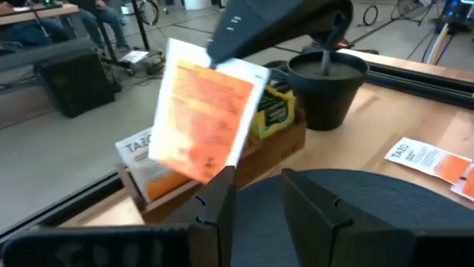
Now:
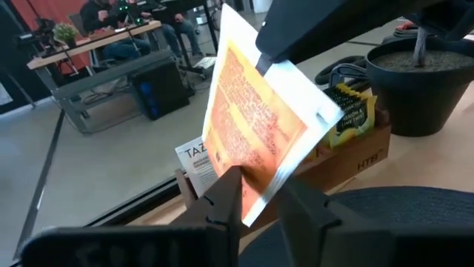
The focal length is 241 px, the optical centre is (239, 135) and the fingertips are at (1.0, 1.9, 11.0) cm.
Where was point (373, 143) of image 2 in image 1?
[293, 136]
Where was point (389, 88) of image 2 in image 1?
[304, 91]
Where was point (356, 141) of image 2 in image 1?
[280, 134]
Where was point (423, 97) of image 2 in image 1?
[328, 99]
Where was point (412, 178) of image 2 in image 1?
[323, 162]
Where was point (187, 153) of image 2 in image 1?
[128, 148]
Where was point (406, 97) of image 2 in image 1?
[316, 99]
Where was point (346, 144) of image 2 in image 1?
[272, 137]
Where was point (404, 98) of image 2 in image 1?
[315, 99]
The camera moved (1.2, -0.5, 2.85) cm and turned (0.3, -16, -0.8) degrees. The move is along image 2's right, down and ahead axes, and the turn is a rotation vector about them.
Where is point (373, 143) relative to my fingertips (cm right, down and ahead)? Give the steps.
In image 1: (293, 136)
Lens distortion: small
Corrected for the turn = (293, 136) rotated by (-0.3, 16, 0.8) degrees = (371, 139)
Shift in y = 139 − 143 = -4 px, too small to triangulate
Depth by eye ≈ 27.6 cm
Right of the camera ≈ 15.6 cm
Down from the camera ≈ 0.9 cm
Offset = (right, down, depth) − fingertips = (15.6, 0.9, 27.6) − (1.0, 1.9, 11.0) = (14.6, -1.0, 16.6) cm
If I closed now, would that point be between the fingertips? no
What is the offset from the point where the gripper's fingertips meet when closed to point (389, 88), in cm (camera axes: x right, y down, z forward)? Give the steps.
In image 1: (304, 91)
Lens distortion: small
Corrected for the turn = (304, 91) rotated by (-0.3, 16, 0.8) degrees = (385, 88)
Shift in x = 385 − 389 = -4 px, too small to triangulate
Depth by eye ≈ 28.5 cm
Right of the camera ≈ 18.0 cm
Down from the camera ≈ -5.6 cm
Offset = (right, down, depth) − fingertips = (18.0, -5.6, 28.5) − (1.0, 1.9, 11.0) = (17.0, -7.5, 17.5) cm
If I closed now, would that point be between the fingertips? no
